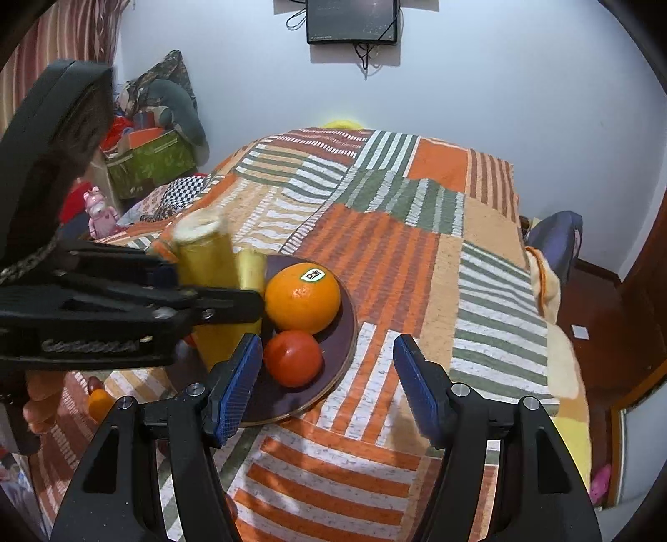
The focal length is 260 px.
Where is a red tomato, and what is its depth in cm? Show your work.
Location: (292, 356)
Opposite edges: (279, 333), (308, 383)
Size in the image = sqrt((308 - 279)^2 + (383 - 333)^2) = 58 px
Actual size: about 4.3 cm
Depth = focal length * actual size / size in the image = 260 * 4.3 / 58 = 19.3 cm
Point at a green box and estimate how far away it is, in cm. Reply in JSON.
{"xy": [163, 159], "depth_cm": 115.2}
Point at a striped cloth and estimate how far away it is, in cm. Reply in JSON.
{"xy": [411, 219], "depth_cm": 35.8}
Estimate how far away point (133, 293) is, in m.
0.075
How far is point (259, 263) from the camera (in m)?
0.225
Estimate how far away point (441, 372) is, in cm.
8.5
